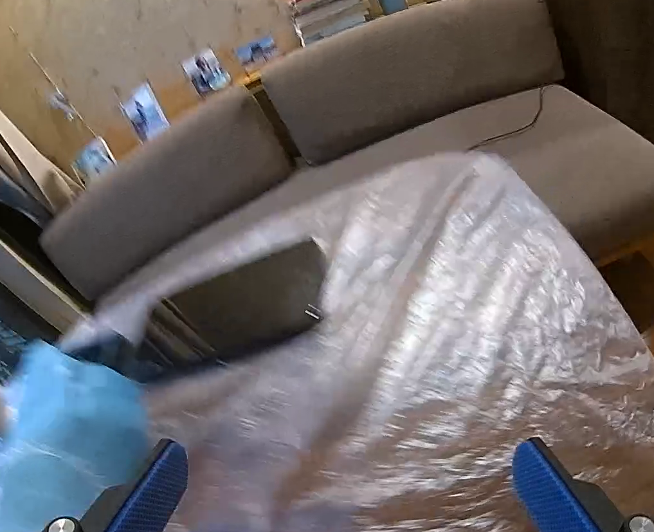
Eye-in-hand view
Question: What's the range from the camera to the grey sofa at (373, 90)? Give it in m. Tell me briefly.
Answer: Approximately 1.052 m.

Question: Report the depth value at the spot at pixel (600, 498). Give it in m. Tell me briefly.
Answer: Somewhere near 0.060 m.

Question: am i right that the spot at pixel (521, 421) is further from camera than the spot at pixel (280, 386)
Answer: no

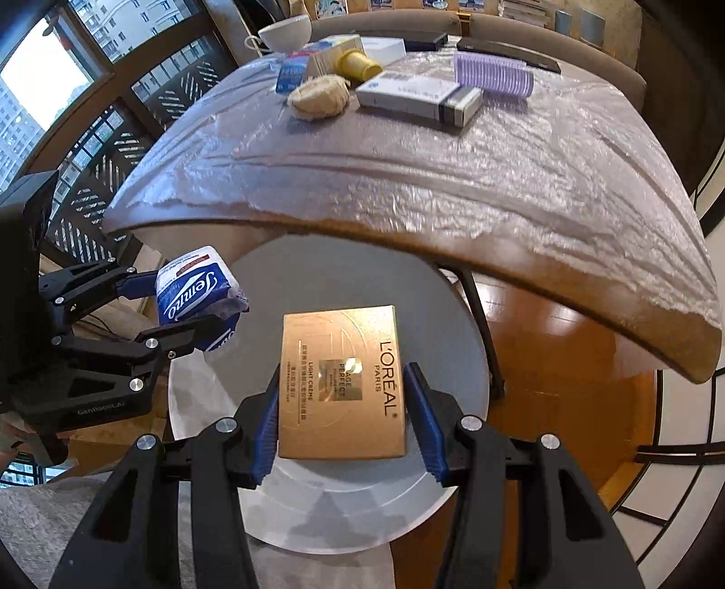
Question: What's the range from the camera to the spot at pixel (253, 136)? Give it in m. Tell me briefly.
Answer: Approximately 0.210 m.

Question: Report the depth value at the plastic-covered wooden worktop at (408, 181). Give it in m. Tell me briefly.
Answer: Somewhere near 0.148 m.

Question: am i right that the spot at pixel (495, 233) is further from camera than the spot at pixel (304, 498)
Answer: no

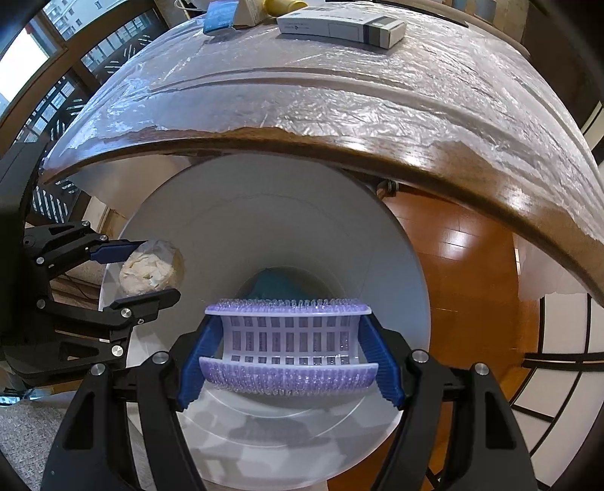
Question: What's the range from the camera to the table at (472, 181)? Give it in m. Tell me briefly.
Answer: Approximately 0.066 m.

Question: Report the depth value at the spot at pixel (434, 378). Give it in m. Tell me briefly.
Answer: Somewhere near 0.057 m.

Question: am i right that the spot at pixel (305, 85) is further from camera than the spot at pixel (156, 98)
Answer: no

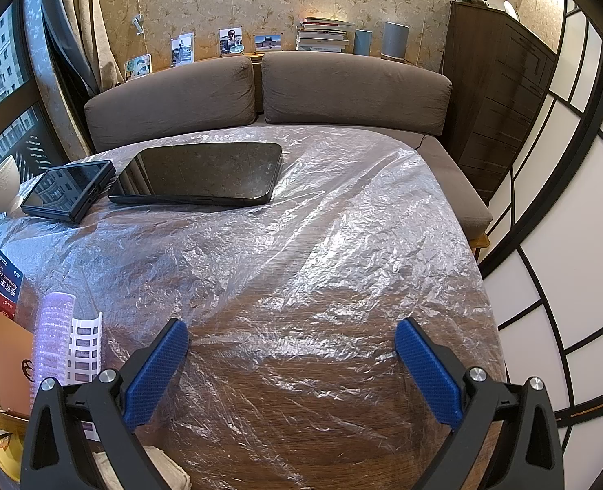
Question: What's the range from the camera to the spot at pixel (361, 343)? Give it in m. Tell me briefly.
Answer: Approximately 0.100 m.

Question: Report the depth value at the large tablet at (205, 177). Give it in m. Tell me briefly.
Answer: Somewhere near 0.155 m.

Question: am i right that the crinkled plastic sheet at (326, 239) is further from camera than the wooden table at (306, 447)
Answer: yes

